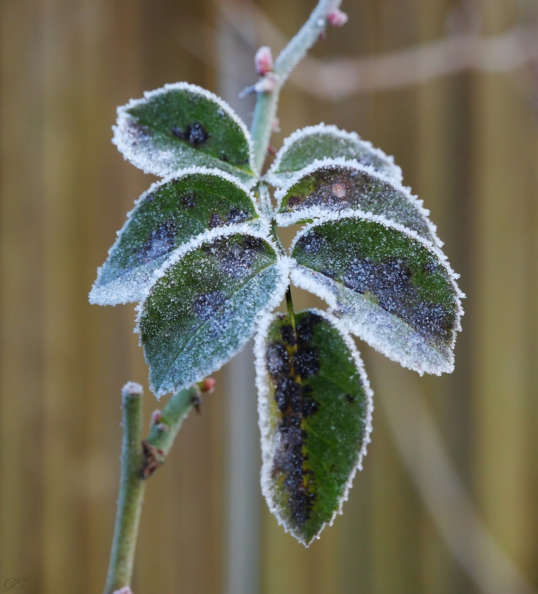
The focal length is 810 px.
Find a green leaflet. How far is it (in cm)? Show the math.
Pixel: (309, 419)
Edge pixels: (309, 310), (309, 543)
Apparent size = 543 − 310 = 233 px
Actual size ≈ 3.1 cm
Depth = focal length × actual size ÷ apparent size = 810 × 3.1 ÷ 233 = 10.8 cm
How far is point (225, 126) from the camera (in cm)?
13.2
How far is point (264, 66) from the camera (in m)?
0.141
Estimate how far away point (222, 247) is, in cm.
10.8
